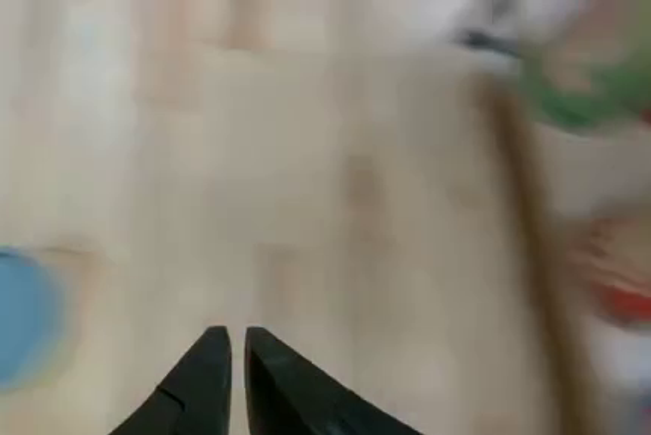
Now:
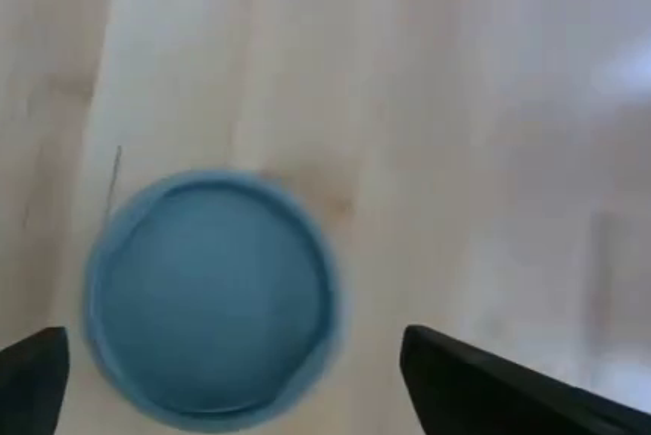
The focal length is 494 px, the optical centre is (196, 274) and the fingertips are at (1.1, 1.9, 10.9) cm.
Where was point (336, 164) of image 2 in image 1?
[82, 230]
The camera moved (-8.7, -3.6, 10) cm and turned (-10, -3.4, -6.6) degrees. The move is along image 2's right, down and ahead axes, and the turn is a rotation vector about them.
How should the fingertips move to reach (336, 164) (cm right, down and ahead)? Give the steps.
Match in image 1: (82, 230)
Lens distortion: small
Without the rotation = (82, 230) rotated by (10, 3.4, 6.6) degrees = (120, 130)
Disparity in x = 120 − 336 = -216 px
Pixels from centre = 120 − 196 = -76 px
Depth = (focal length × move right − pixels from centre × move ahead) / disparity = (494 × (-8.7) − (-76) × 10) / (-216) = (-4297.8 − (-760)) / (-216) = -3537.8 / (-216) = 16.4 cm
Right of the camera = (x − centre x) × depth / focal length = (336 − 196) × 16.4 / 494 = 4.6 cm
Down from the camera = (y − centre y) × depth / focal length = (164 − 274) × 16.4 / 494 = -3.7 cm
Offset = (right, down, depth) − fingertips = (4.6, -3.7, 16.4) − (1.1, 1.9, 10.9) = (3.5, -5.6, 5.5) cm
Between the fingers? no
